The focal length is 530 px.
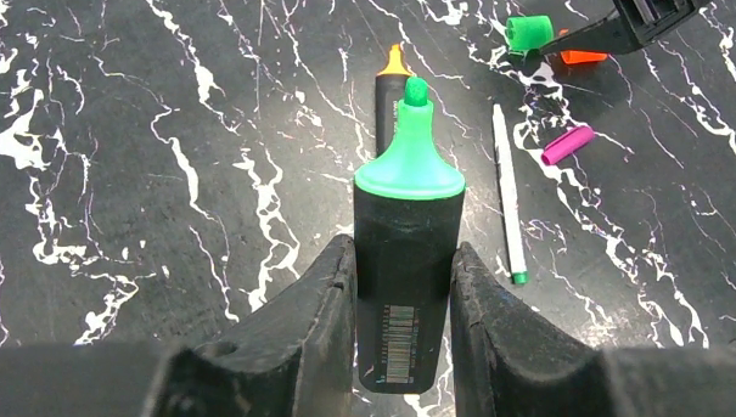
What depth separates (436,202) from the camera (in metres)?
0.12

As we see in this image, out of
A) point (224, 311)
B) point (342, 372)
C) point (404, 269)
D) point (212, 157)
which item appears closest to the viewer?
point (342, 372)

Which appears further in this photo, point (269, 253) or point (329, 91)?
point (329, 91)

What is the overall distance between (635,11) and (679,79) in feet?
0.51

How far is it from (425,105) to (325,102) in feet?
0.87

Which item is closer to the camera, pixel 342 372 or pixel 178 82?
pixel 342 372

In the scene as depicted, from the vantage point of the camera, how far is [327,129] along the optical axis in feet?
1.22

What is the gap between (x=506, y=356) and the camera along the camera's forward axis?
6.8 centimetres

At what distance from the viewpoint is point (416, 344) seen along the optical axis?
15.1cm

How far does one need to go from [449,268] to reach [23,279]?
31.4 cm

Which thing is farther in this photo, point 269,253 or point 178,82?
point 178,82

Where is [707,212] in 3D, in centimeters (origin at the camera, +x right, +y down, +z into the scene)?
(24.7, 0.3, 36.2)

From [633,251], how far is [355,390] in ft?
0.69

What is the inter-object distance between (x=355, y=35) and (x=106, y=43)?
17.8cm

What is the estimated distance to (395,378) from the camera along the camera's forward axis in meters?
0.16

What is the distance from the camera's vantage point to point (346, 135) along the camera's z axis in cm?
37.1

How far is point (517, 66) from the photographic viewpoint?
38.7 cm

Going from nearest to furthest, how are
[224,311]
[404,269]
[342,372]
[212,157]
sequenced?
[342,372]
[404,269]
[224,311]
[212,157]

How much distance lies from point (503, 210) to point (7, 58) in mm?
360

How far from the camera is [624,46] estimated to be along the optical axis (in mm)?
284

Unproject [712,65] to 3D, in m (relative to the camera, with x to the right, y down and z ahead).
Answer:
(0.274, -0.114, 0.391)

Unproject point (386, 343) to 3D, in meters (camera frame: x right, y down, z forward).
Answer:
(0.005, 0.038, 0.151)

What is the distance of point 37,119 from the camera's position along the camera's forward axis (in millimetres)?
370
